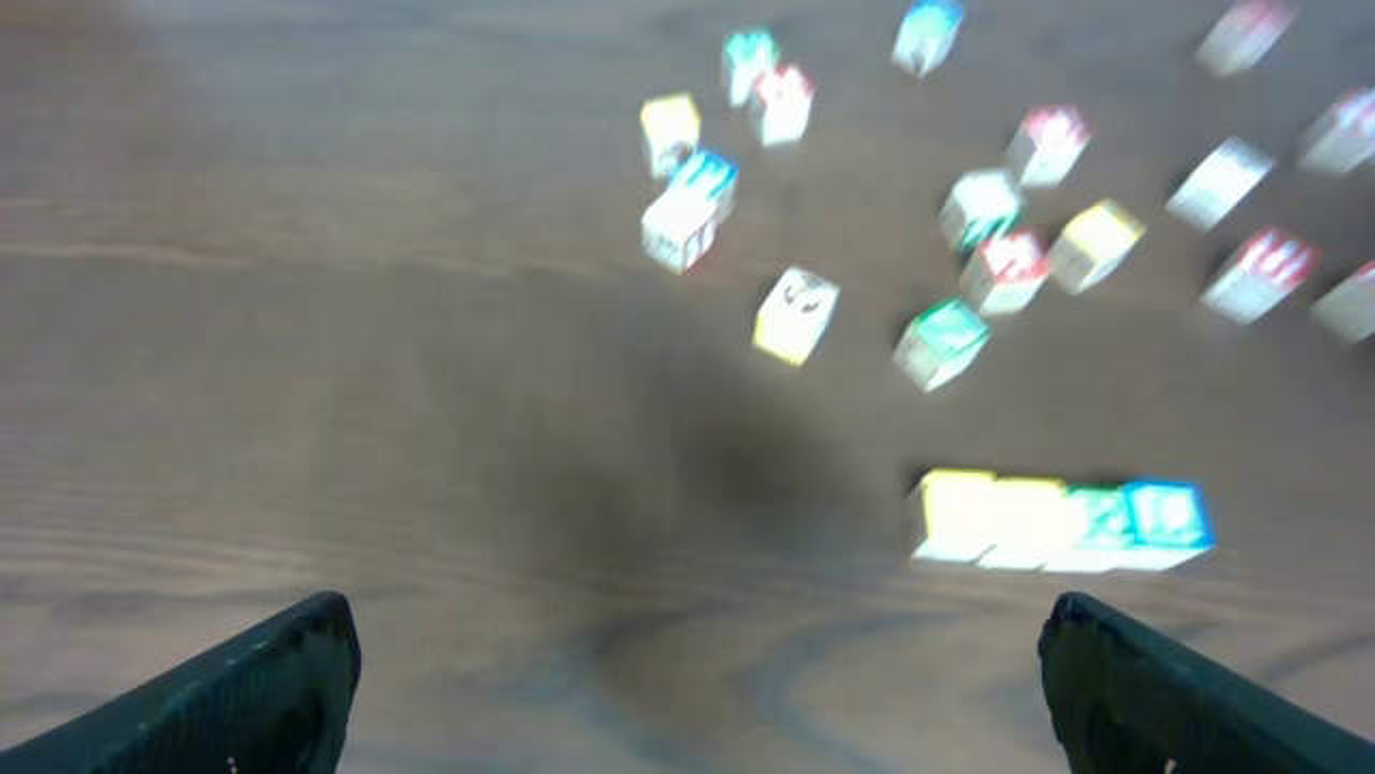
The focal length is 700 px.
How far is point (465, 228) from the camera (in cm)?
42.3
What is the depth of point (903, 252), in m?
0.417
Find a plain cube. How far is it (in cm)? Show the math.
Position in the image: (942, 342)
Edges: (908, 376), (972, 312)
Span in pixels = √((972 - 908)² + (376 - 312)²) = 91 px
True span ≈ 4.5 cm
Distance from the camera = focal length × true span / span in pixels = 700 × 4.5 / 91 = 34.6 cm
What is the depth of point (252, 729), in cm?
7.8
